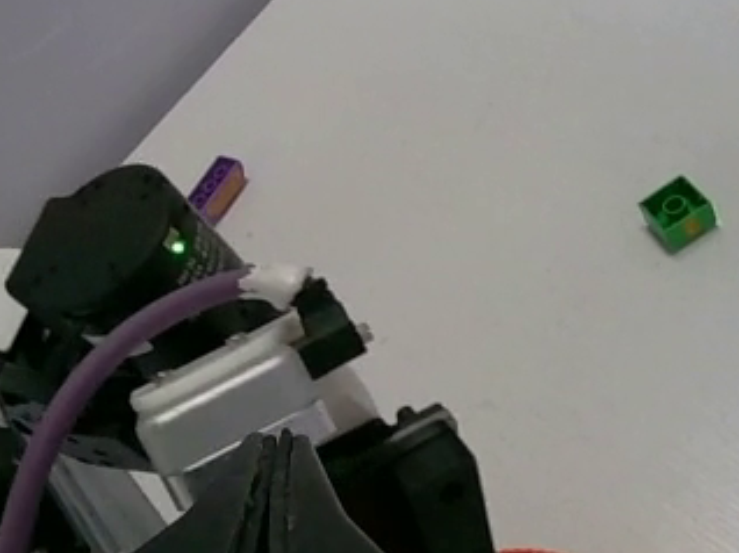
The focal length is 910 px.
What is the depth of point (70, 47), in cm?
92.0
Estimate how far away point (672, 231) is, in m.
0.54
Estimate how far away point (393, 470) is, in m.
0.25
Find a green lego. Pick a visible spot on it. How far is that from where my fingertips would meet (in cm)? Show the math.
Where the fingertips would meet: at (280, 449), depth ≈ 14.9 cm
Green lego: at (677, 212), depth ≈ 54.9 cm
Forward = object depth - fingertip depth = 54.9 - 14.9 = 40.0 cm
Right of the fingertips ≈ 22.3 cm
Down from the fingertips ≈ -9.9 cm
Distance = √(forward² + right² + down²) = √(40.0² + 22.3² + (-9.9)²) = 46.9 cm
